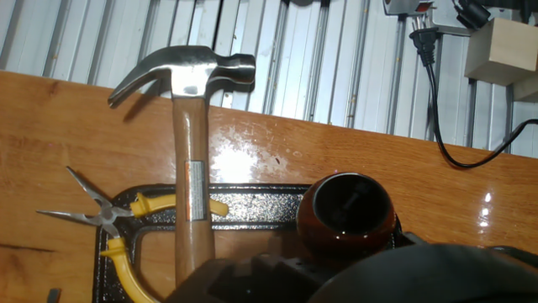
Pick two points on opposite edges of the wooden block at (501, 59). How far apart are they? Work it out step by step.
Actual span: about 7.1 cm
Endpoints: (498, 84), (507, 19)
Apparent span = sqrt((507 - 498)^2 + (84 - 19)^2) = 66 px
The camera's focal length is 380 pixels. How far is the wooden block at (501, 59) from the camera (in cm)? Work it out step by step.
Depth = focal length * actual span / apparent span = 380 * 7.1 / 66 = 40.9 cm
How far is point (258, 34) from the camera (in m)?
0.42
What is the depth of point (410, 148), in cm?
41.4
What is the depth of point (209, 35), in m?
0.41
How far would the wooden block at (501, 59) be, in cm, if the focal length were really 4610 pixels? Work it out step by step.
Depth = focal length * actual span / apparent span = 4610 * 7.1 / 66 = 495.9 cm
